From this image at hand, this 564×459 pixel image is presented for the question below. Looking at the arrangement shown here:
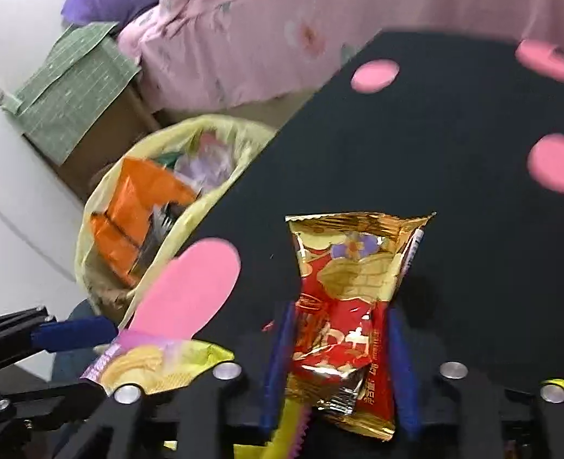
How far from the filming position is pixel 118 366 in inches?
5.63

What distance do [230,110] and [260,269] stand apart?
102.0 cm

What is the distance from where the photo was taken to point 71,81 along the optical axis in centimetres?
124.0

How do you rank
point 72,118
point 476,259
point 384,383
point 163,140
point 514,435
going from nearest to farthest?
point 514,435, point 384,383, point 476,259, point 163,140, point 72,118

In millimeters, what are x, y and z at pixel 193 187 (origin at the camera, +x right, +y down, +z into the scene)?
(-81, -38, 300)

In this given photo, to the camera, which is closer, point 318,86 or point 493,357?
point 493,357

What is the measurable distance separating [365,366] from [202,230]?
0.143m

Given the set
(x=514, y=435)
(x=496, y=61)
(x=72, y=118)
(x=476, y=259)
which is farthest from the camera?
(x=72, y=118)

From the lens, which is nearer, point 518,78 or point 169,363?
point 169,363

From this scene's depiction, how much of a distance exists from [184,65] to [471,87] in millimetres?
1107

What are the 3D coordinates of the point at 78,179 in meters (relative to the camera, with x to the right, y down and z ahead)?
(-1.219, -0.277, 1.710)

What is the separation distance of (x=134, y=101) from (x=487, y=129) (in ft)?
5.816

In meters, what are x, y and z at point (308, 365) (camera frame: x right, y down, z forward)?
(0.008, 0.045, 0.106)

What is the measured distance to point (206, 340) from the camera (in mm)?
163

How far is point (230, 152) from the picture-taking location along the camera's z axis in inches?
11.49

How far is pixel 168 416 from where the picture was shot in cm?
6.9

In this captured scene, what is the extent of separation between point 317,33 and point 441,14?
0.868 ft

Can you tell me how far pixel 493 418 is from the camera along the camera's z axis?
0.170 feet

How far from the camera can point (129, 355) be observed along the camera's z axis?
148 mm

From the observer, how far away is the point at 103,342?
17.6 centimetres

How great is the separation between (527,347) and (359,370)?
0.072 metres

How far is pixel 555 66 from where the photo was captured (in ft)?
0.616
